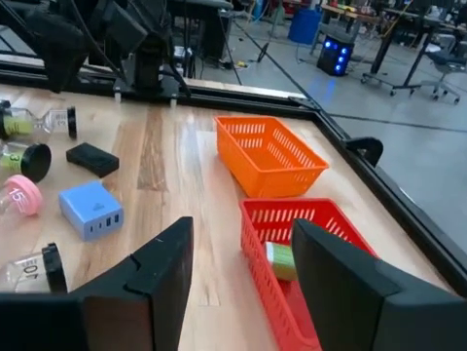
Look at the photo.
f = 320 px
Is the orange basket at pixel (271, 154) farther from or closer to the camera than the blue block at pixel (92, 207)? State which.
Farther.
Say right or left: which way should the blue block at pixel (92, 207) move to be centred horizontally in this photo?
Right.
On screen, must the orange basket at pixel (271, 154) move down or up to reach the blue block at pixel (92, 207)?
Down.
